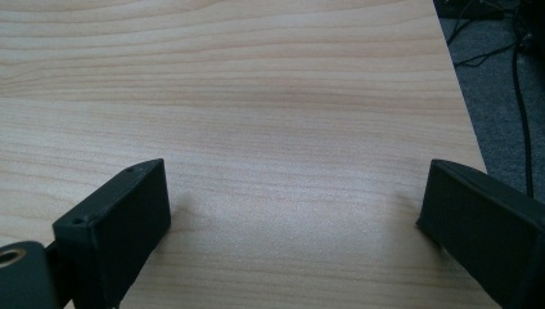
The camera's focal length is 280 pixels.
Which sits closer to the camera, the worktop @ (270, 97) or pixel (420, 210), in this frame?
Answer: pixel (420, 210)
How far back from the lens is pixel (221, 70) (cm)? Number only.
Answer: 13.4
distance from pixel (221, 70) to the worktop @ (270, 97) (cm)? Number only.
Answer: 2.8
Check whether the distance from the camera to pixel (90, 122) is below 9 centimetres. True or false?
Answer: False.
What distance is pixel (465, 13) from the camera at (cm)? Number only.
Answer: 114.0
How much further from the lens than pixel (432, 204) is pixel (270, 41) (cm)? Number only.
Answer: 5.8
Could you tell me how far apart pixel (465, 13) and pixel (420, 210) really are (cm)? Number only.
Answer: 141.2
What's the range from the camera to pixel (166, 280) (cm)? Number only.
Answer: 9.4
